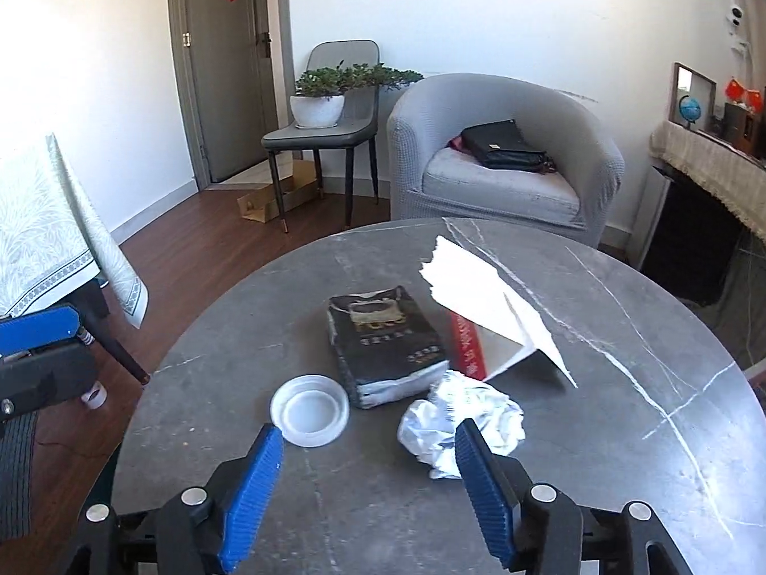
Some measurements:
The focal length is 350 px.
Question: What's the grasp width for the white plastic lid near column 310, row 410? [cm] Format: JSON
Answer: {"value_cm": 4.3}

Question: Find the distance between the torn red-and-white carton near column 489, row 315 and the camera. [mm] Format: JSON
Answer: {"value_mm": 168}

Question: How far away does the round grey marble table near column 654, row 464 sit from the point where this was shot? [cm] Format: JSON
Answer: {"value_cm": 14.4}

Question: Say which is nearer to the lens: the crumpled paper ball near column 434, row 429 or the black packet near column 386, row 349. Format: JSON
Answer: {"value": "crumpled paper ball"}

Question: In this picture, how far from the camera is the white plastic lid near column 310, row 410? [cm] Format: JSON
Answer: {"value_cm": 18.4}

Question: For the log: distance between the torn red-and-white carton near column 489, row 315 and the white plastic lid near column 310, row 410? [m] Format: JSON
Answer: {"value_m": 0.106}

